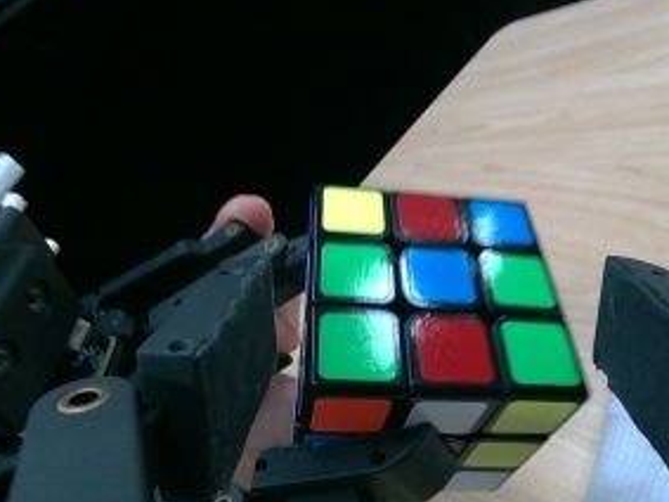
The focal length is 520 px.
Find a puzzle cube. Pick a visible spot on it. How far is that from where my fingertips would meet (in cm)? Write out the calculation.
Where the fingertips would meet: at (433, 288), depth ≈ 11.2 cm
Puzzle cube: at (438, 344), depth ≈ 10.0 cm
Forward = object depth - fingertip depth = 10.0 - 11.2 = -1.2 cm
Right of the fingertips ≈ 0.0 cm
Down from the fingertips ≈ 1.0 cm
Distance = √(forward² + right² + down²) = √((-1.2)² + 0.0² + 1.0²) = 1.6 cm
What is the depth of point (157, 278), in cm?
16.7
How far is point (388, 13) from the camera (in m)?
1.184
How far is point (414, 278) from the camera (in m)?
0.110
